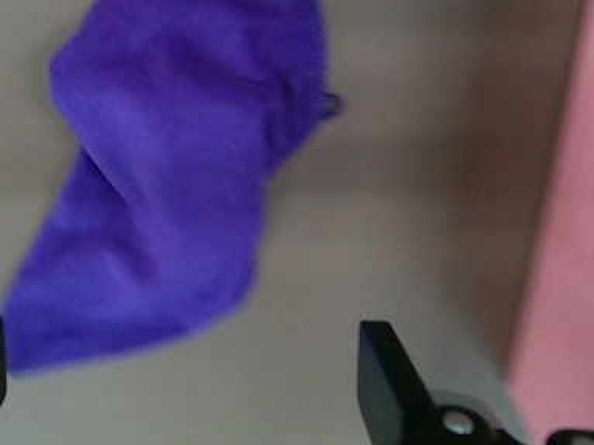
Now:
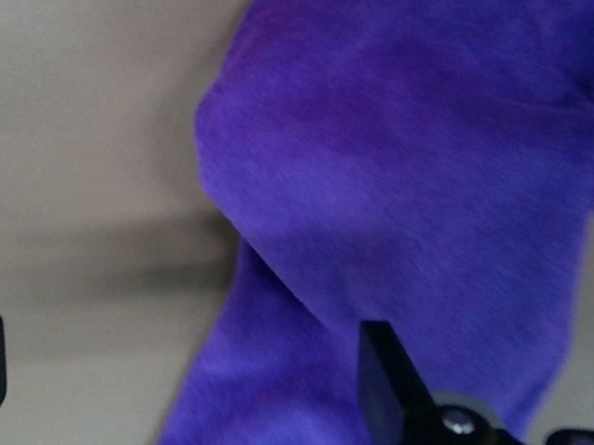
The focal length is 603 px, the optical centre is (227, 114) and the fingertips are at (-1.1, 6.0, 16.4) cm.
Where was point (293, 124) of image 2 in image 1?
[103, 72]
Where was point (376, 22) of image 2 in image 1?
[159, 22]
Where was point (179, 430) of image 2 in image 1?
[32, 261]
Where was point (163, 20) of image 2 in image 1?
[44, 1]
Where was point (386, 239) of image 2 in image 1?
[151, 145]
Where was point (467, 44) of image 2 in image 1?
[211, 41]
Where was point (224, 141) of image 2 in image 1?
[64, 77]
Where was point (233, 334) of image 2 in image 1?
[70, 201]
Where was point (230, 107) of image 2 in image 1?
[69, 58]
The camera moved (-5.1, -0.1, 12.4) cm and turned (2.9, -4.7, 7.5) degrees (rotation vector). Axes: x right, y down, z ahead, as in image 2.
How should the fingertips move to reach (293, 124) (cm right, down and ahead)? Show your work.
Match in image 1: (103, 72)
Lens distortion: small
Without the rotation = (103, 72) rotated by (-2.9, 4.7, -7.5) degrees = (151, 116)
Disparity in x = 151 − 293 = -142 px
Pixels from centre = 151 − 227 = -76 px
Depth = (focal length × move right − pixels from centre × move ahead) ÷ disparity = (603 × (-5.1) − (-76) × 12.4) ÷ (-142) = (-3075.3 − (-942.4)) ÷ (-142) = -2132.9 ÷ (-142) = 15.0 cm
Right of the camera = (x − centre x) × depth ÷ focal length = (293 − 227) × 15.0 ÷ 603 = 1.6 cm
Down from the camera = (y − centre y) × depth ÷ focal length = (124 − 114) × 15.0 ÷ 603 = 0.2 cm
From the fingertips = (right, down, depth) − fingertips = (1.6, 0.2, 15.0) − (-1.1, 6.0, 16.4) = (2.7, -5.8, -1.4) cm
Between the fingers? no
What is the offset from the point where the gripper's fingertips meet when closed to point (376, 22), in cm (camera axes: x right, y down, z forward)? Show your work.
Match in image 1: (159, 22)
Lens distortion: small
Without the rotation = (159, 22) rotated by (-2.9, 4.7, -7.5) degrees = (200, 60)
Disparity in x = 200 − 376 = -176 px
Pixels from centre = 200 − 227 = -27 px
Depth = (focal length × move right − pixels from centre × move ahead) ÷ disparity = (603 × (-5.1) − (-27) × 12.4) ÷ (-176) = (-3075.3 − (-334.8)) ÷ (-176) = -2740.5 ÷ (-176) = 15.6 cm
Right of the camera = (x − centre x) × depth ÷ focal length = (376 − 227) × 15.6 ÷ 603 = 3.9 cm
Down from the camera = (y − centre y) × depth ÷ focal length = (22 − 114) × 15.6 ÷ 603 = -2.4 cm
From the fingertips = (right, down, depth) − fingertips = (3.9, -2.4, 15.6) − (-1.1, 6.0, 16.4) = (5.0, -8.4, -0.8) cm
Between the fingers? no
